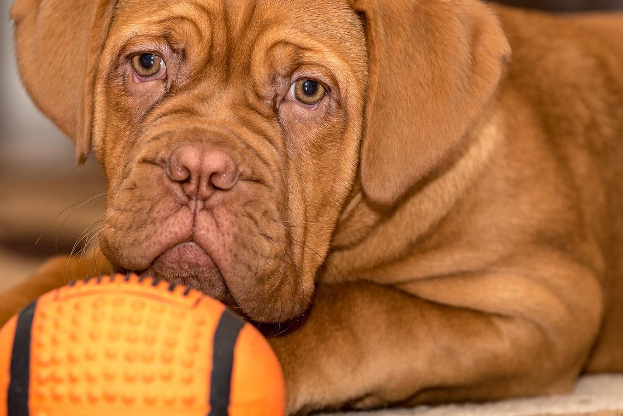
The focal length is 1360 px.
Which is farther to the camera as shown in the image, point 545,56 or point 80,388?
point 545,56

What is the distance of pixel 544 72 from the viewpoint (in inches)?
131

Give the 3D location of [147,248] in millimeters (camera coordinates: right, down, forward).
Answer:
(-303, 76, 2502)

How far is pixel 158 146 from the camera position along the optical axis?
8.23 feet

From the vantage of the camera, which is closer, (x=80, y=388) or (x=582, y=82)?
(x=80, y=388)

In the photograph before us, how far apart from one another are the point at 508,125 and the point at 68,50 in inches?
39.1

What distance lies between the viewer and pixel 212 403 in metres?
1.94

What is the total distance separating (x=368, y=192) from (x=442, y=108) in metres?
0.22

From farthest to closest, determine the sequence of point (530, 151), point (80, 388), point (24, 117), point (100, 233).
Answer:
point (24, 117), point (530, 151), point (100, 233), point (80, 388)

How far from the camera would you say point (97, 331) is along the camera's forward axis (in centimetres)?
193

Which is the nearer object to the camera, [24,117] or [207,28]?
[207,28]

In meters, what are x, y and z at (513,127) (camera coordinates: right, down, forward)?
(0.45, -0.18, 3.08)

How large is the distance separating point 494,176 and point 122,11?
2.90 ft

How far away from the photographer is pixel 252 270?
2508 mm

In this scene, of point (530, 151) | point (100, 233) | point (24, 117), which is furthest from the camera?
point (24, 117)

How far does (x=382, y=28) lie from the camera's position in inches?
108

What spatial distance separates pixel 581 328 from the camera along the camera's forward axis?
297cm

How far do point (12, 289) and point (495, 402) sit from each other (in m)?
1.07

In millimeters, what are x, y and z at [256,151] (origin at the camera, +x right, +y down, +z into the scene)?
(-104, -106, 2553)

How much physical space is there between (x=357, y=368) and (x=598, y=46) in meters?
1.34

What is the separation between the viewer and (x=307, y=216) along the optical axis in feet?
8.88

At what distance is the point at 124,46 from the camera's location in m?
2.78

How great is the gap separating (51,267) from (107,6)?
0.63 metres
